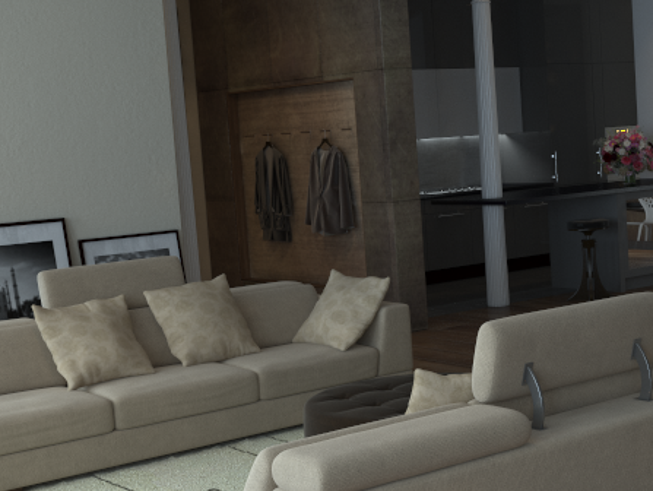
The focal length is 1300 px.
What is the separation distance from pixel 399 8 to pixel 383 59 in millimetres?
426

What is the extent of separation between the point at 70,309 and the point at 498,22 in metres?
8.30

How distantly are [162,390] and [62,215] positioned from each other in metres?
2.39

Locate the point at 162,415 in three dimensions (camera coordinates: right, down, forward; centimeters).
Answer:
(-79, 83, 642)

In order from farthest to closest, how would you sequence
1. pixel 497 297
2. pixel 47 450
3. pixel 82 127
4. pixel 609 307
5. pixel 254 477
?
pixel 497 297
pixel 82 127
pixel 47 450
pixel 609 307
pixel 254 477

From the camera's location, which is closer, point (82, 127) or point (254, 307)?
point (254, 307)

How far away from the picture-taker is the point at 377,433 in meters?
3.67

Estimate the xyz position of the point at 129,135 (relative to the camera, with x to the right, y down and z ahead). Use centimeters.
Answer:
(-128, -72, 870)

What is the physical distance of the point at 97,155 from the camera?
858cm

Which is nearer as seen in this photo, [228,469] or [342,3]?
[228,469]

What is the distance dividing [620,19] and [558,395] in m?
11.0

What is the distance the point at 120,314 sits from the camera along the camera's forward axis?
6.89m

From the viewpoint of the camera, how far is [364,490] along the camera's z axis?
3499 millimetres

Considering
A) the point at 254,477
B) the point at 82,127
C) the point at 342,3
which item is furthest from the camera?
the point at 342,3

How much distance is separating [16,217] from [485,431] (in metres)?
5.22

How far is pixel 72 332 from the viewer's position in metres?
6.65

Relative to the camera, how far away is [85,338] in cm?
665

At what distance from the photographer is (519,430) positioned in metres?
3.77

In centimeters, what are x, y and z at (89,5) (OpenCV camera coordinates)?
(-150, -154, 853)

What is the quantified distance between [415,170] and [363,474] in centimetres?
670

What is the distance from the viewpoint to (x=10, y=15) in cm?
825

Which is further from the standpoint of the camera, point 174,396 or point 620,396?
point 174,396

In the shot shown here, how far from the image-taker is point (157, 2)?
879cm
